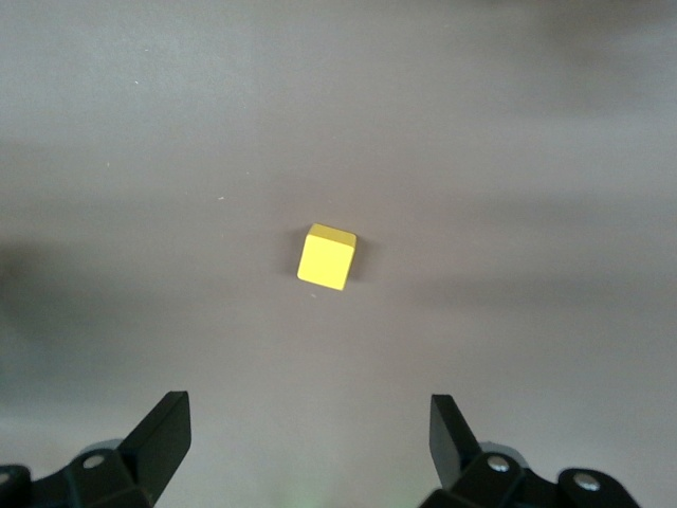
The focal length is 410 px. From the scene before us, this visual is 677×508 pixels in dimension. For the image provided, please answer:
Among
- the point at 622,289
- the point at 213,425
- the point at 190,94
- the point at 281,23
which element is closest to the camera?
the point at 281,23

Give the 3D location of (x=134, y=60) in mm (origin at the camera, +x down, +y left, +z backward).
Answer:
(-198, 209, -411)

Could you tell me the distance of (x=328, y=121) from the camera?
16.40 inches

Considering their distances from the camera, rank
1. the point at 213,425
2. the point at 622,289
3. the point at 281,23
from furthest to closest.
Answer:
the point at 213,425 > the point at 622,289 > the point at 281,23

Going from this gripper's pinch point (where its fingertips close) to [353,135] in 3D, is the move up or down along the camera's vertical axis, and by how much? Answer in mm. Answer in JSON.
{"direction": "up", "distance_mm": 182}

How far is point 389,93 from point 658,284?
35.9 cm

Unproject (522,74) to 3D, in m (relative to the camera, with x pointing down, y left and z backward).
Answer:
(-0.174, -0.173, -0.389)

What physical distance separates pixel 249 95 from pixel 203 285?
22.2cm

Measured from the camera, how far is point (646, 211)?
1.382ft

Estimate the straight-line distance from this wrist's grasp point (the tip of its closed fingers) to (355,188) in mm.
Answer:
304

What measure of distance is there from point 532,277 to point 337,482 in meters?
0.39

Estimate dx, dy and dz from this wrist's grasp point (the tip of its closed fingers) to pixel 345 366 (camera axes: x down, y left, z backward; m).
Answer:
(0.078, -0.016, -0.346)

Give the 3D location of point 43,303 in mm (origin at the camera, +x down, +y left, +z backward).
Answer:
(60, 376, -513)

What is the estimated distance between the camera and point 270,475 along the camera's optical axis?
57.9cm

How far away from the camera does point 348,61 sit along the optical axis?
15.63 inches

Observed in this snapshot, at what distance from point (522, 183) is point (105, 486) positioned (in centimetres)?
42.7

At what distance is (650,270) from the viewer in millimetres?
441

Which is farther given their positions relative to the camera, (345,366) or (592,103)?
(345,366)

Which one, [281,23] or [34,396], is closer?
[281,23]

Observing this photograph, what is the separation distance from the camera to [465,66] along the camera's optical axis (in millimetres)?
390

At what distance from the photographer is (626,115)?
394 millimetres

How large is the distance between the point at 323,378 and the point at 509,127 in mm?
359

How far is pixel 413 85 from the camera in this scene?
0.40 metres

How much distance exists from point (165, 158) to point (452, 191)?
12.18 inches

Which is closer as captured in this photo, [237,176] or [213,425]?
[237,176]

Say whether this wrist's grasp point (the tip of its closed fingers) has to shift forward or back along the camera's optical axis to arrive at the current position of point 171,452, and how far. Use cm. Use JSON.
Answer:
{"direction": "back", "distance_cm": 2.9}

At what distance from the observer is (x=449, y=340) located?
487 millimetres
